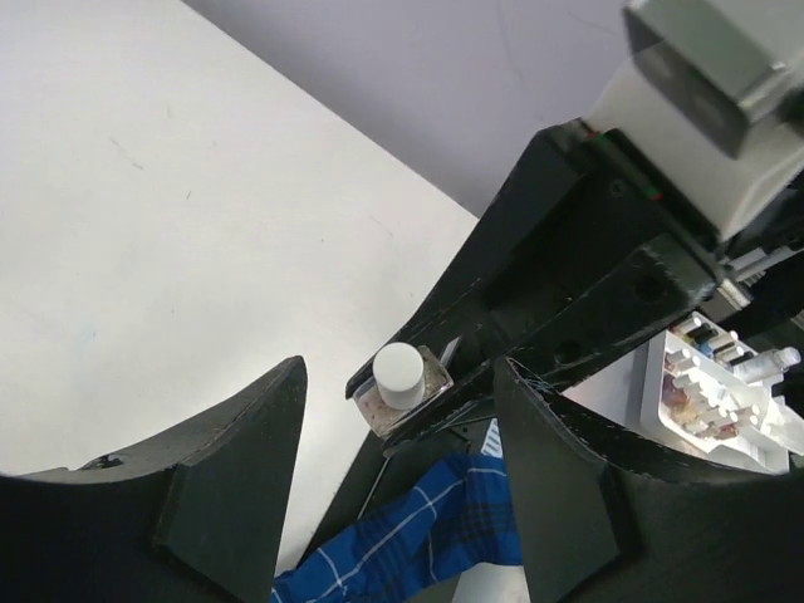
The depth of the cap is 17 cm.
